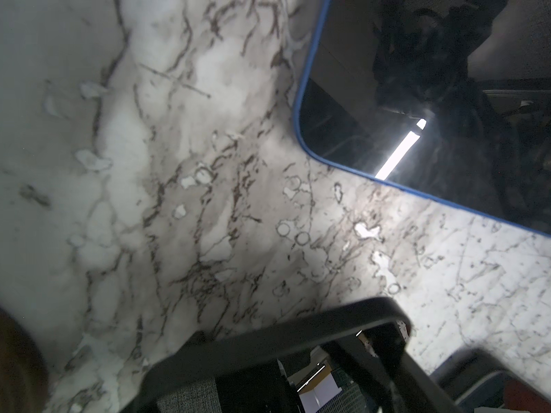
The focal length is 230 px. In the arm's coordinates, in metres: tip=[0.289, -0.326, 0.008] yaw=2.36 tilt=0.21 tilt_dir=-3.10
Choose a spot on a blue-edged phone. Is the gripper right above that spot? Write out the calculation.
Blue-edged phone: pixel (449, 107)
Where the gripper would land: (286, 340)
Offset right in the image ≈ 0.046 m
Offset up in the image ≈ 0.083 m
Image right, in the arm's axes = (cos(yaw), sin(yaw)) = (cos(2.36), sin(2.36)) = (-0.710, 0.704)
Image up, in the arm's axes = (-sin(yaw), cos(yaw)) = (-0.704, -0.710)
Move = offset right × image right + offset up × image up = 0.046 × (-0.710, 0.704) + 0.083 × (-0.704, -0.710) = (-0.091, -0.027) m
Target = tip + move = (0.289, -0.326) + (-0.091, -0.027) = (0.198, -0.353) m
Length of the move = √((-0.091)² + (-0.027)²) = 0.095 m
Lined up (within 0.02 m)? 0.095 ≥ 0.02, so no
